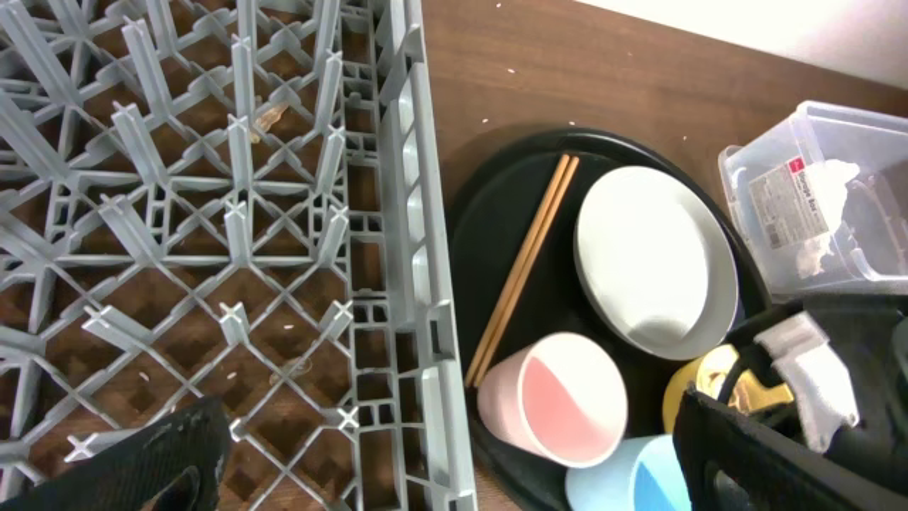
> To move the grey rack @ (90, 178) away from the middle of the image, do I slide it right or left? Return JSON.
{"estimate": "left"}
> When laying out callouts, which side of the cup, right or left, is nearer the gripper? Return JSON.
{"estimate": "left"}
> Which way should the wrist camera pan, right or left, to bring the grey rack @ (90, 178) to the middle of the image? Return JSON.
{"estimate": "left"}
